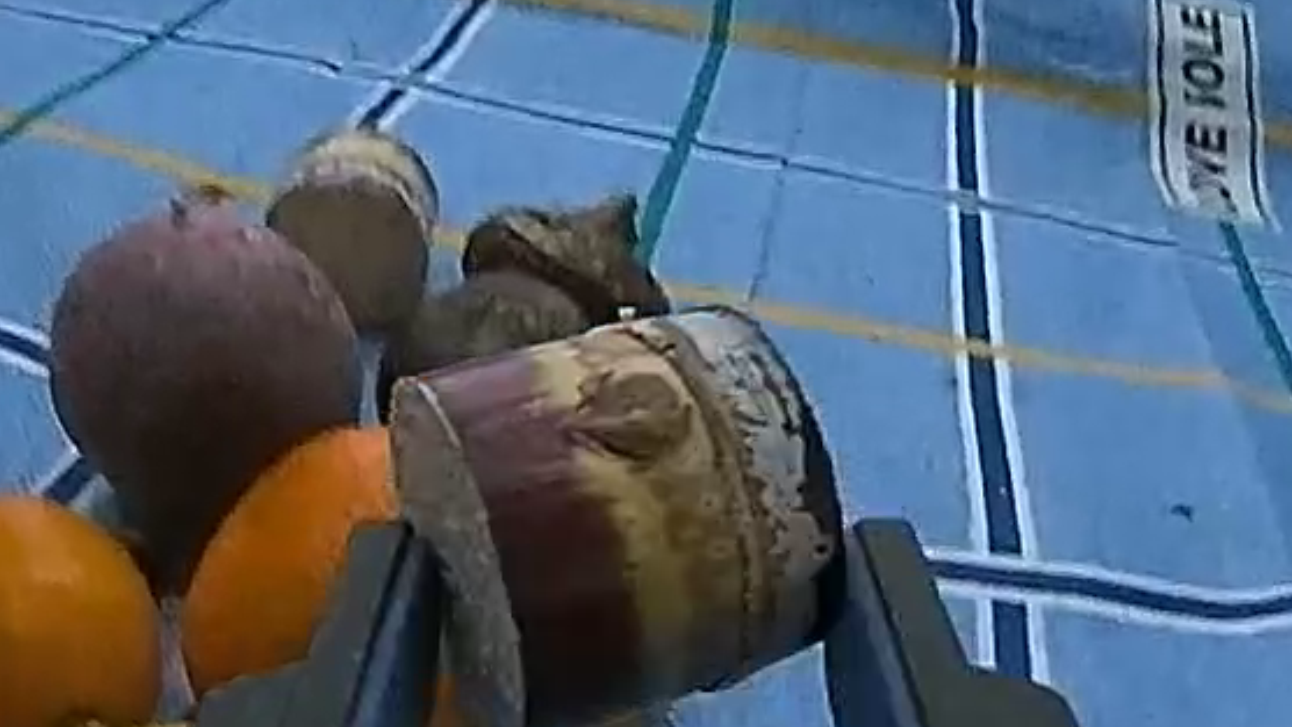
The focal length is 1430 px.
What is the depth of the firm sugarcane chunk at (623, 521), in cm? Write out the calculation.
Actual size: about 3.2 cm
Opposite edges: (445, 575), (828, 461)
Size in the image = sqrt((828 - 445)^2 + (575 - 461)^2) = 400 px
Depth = focal length * actual size / size in the image = 1430 * 3.2 / 400 = 11.4 cm
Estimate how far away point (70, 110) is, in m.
0.348
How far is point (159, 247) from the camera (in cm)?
20.3
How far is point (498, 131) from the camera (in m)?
0.368
